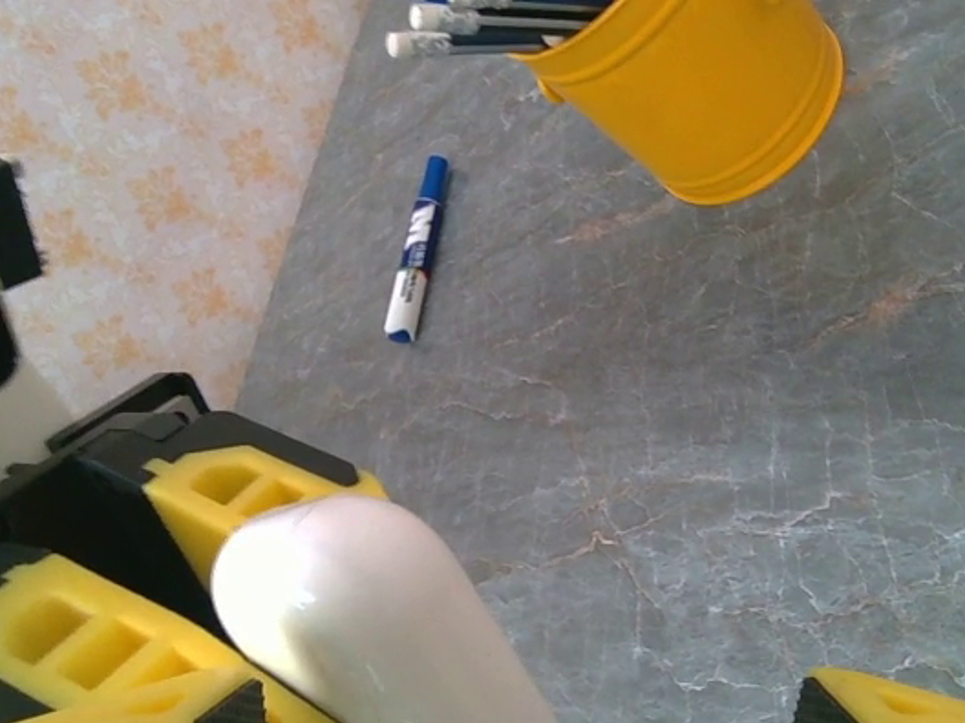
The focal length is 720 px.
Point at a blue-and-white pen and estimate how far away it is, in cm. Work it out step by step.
Position in the image: (402, 318)
Opposite edges: (397, 342), (440, 157)
Span in the image = √((440 − 397)² + (342 − 157)²) = 190 px
Physical span ≈ 13.0 cm
Depth = focal length × physical span / span in the image = 720 × 13.0 / 190 = 49.3 cm
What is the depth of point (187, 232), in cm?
66.5
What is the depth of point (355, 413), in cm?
49.5
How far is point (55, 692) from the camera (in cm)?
9.8
